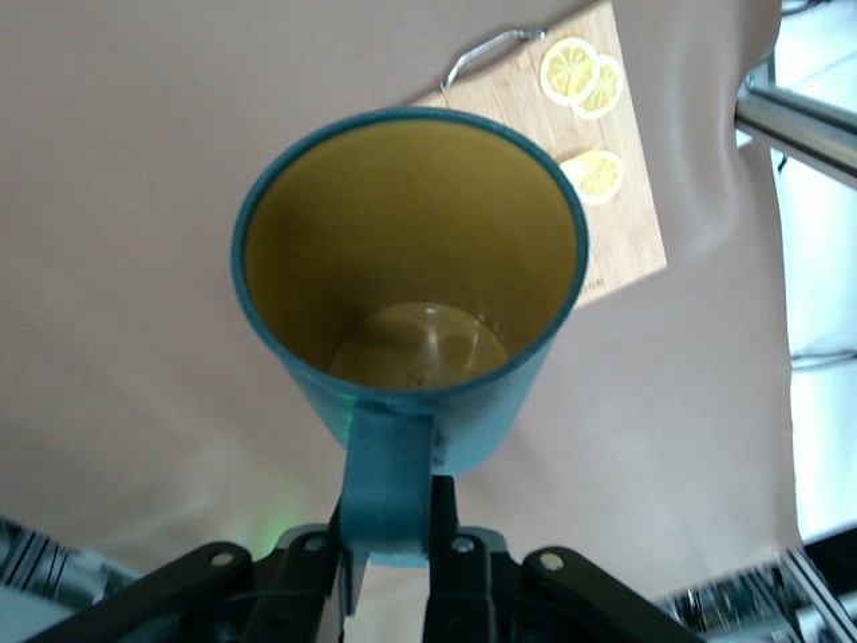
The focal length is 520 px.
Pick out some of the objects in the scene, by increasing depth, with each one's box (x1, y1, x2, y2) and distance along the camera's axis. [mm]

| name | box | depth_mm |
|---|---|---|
| lemon slice | [540, 38, 597, 106] | 505 |
| lemon slice | [572, 55, 624, 119] | 520 |
| lemon slice | [560, 150, 624, 205] | 575 |
| wooden cutting board | [415, 1, 667, 305] | 631 |

